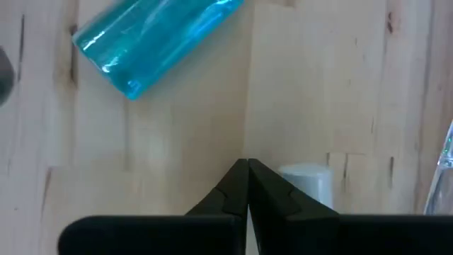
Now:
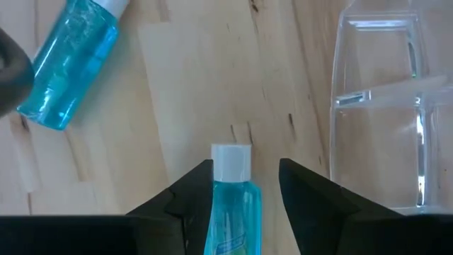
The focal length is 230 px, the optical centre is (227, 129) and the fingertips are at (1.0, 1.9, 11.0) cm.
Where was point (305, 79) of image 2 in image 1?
[417, 123]
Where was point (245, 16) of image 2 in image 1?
[378, 34]
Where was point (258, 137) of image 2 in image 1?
[352, 173]
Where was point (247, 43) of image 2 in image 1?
[370, 64]
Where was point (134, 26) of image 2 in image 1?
[251, 1]
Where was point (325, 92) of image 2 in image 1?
[435, 144]
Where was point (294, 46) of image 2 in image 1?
[418, 82]
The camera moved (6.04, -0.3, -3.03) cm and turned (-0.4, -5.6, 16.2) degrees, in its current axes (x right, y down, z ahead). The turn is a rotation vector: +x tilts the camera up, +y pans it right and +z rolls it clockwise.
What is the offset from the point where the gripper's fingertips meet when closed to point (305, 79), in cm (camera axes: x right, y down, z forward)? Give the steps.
In image 1: (417, 123)
Lens distortion: small
Corrected for the turn = (417, 123) rotated by (0.4, 5.6, -16.2) degrees = (448, 60)
Parallax in x = 448 - 305 = 143 px
Pixels from centre = 448 - 227 = 221 px
Depth = (focal length × move right - pixels from centre × move ahead) / parallax = (230 × 6.04 - 221 × (-3.03)) / 143 = (1389.2 - (-669.63)) / 143 = 2058.83 / 143 = 14.4 cm
Right of the camera = (x - centre x) × depth / focal length = (305 - 227) × 14.4 / 230 = 4.9 cm
Down from the camera = (y - centre y) × depth / focal length = (79 - 129) × 14.4 / 230 = -3.1 cm
From the fingertips = (right, down, depth) - fingertips = (4.9, -3.1, 14.4) - (1.0, 1.9, 11.0) = (3.9, -5.0, 3.4) cm
If I closed now, would that point be between the fingertips? no
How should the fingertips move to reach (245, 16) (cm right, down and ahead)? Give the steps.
In image 1: (378, 34)
Lens distortion: small
Corrected for the turn = (378, 34) rotated by (0.4, 5.6, -16.2) degrees = (377, -19)
Parallax in x = 377 - 245 = 132 px
Pixels from centre = 377 - 227 = 150 px
Depth = (focal length × move right - pixels from centre × move ahead) / parallax = (230 × 6.04 - 150 × (-3.03)) / 132 = (1389.2 - (-454.5)) / 132 = 1843.7 / 132 = 14.0 cm
Right of the camera = (x - centre x) × depth / focal length = (245 - 227) × 14.0 / 230 = 1.1 cm
Down from the camera = (y - centre y) × depth / focal length = (16 - 129) × 14.0 / 230 = -6.9 cm
From the fingertips = (right, down, depth) - fingertips = (1.1, -6.9, 14.0) - (1.0, 1.9, 11.0) = (0.1, -8.8, 3.0) cm
If I closed now, would that point be between the fingertips? no
